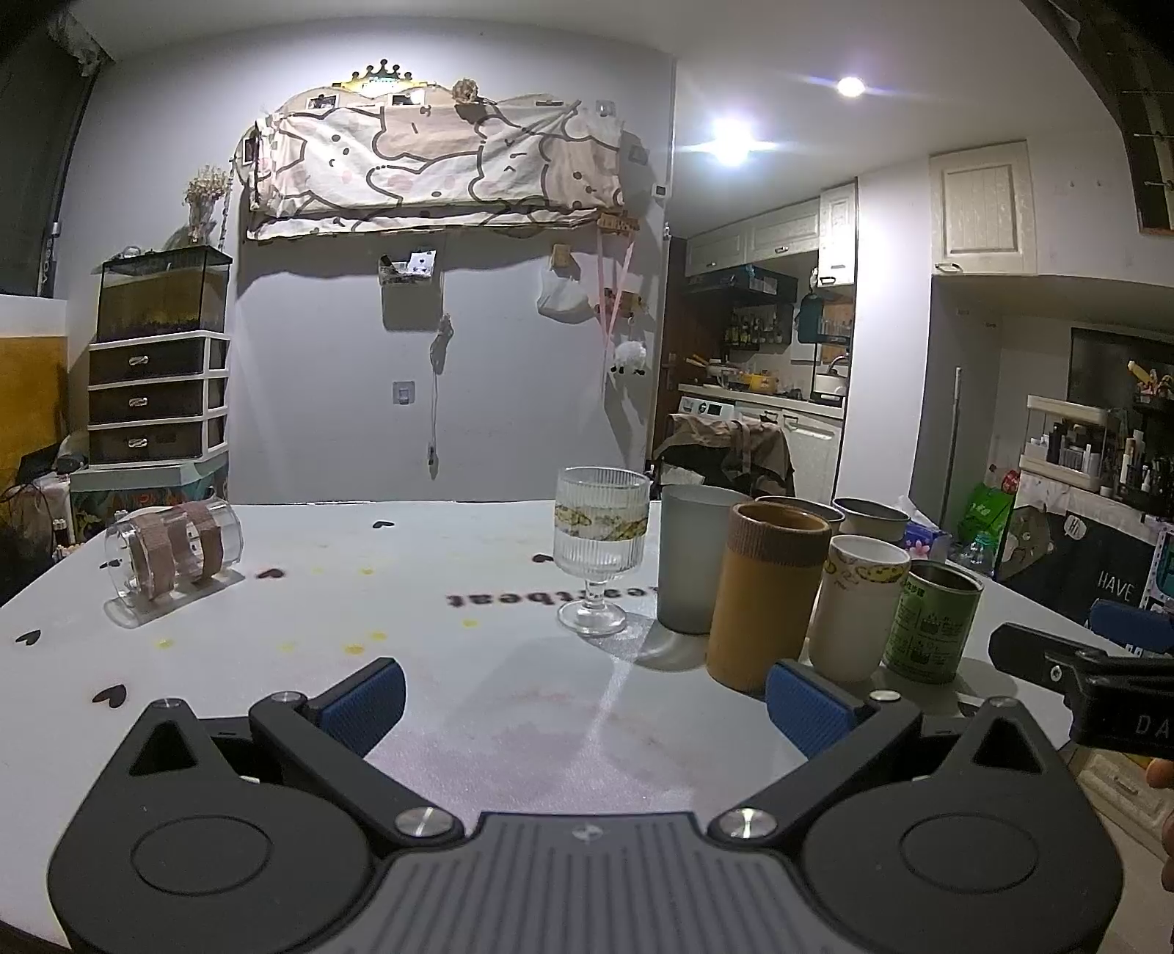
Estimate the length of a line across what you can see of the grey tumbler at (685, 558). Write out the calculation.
True size: about 12.5 cm
Edge pixels: (665, 626), (708, 486)
Size in pixels = sqrt((708 - 665)^2 + (626 - 486)^2) = 146 px
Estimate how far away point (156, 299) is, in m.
0.858
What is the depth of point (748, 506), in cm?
37.4
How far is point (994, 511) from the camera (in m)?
1.662
